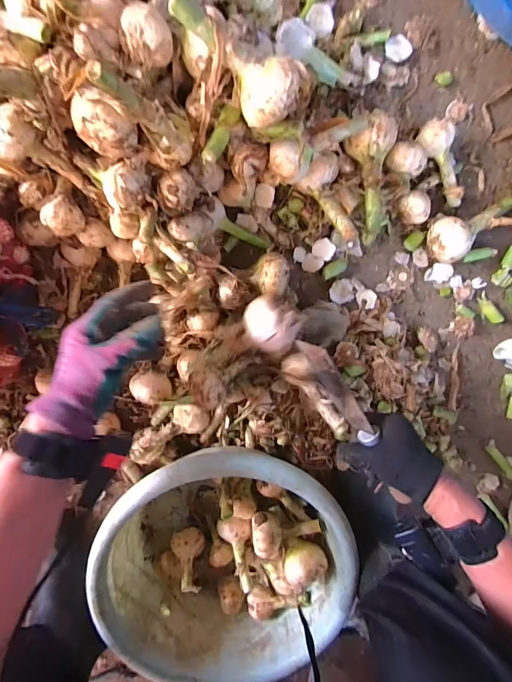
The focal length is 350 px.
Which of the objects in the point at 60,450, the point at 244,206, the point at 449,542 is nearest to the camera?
the point at 60,450

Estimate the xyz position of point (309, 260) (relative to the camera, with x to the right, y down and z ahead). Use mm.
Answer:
(78, -118, 516)

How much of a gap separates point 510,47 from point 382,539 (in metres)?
0.69

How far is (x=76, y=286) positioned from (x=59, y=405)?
238 millimetres

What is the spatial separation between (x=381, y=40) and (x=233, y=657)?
33.97 inches

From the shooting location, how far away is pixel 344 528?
0.43m

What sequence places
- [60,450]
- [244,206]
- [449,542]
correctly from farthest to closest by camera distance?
[244,206]
[449,542]
[60,450]

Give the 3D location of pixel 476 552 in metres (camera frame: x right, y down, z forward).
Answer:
(0.207, 0.199, 0.332)

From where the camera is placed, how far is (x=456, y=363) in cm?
54.1

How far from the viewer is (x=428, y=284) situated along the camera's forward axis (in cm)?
53.4

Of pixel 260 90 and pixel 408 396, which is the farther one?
pixel 408 396

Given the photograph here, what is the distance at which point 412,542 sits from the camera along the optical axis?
0.37 meters

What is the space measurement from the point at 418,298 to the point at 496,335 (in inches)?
5.32

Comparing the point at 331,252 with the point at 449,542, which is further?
the point at 331,252

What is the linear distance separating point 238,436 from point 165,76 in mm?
452

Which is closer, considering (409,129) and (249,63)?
(249,63)

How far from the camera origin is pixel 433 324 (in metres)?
0.54

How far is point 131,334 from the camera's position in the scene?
1.059 feet

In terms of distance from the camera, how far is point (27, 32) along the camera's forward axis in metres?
0.33

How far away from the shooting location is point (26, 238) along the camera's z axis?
0.43 metres

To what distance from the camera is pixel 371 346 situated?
0.50m

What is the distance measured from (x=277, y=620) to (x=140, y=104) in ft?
2.19

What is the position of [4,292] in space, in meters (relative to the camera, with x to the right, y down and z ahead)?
(-0.312, -0.060, 0.437)
